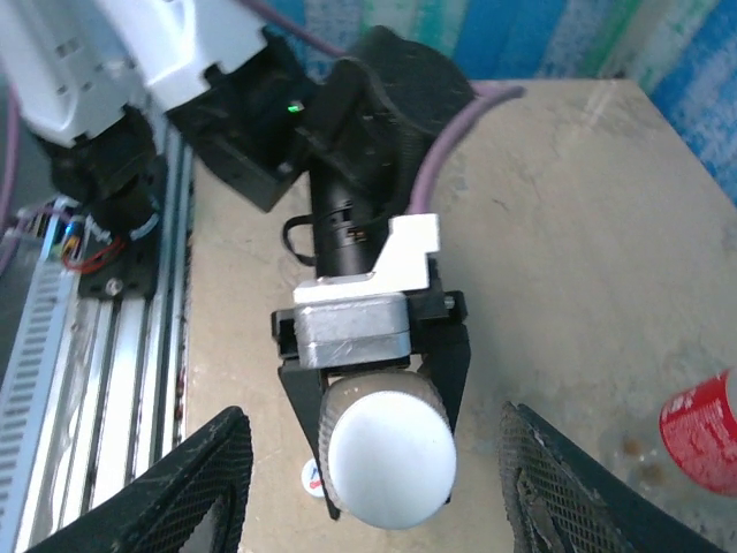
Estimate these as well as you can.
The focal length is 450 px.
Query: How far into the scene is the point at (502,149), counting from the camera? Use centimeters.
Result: 62.8 cm.
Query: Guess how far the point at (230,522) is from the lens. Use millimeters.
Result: 83 mm.
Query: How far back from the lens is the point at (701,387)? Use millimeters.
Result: 292 mm.
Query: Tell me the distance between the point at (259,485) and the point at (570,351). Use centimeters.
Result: 32.6 cm.
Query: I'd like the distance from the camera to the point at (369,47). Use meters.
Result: 0.198 m.
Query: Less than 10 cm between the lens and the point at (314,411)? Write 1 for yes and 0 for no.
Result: 0
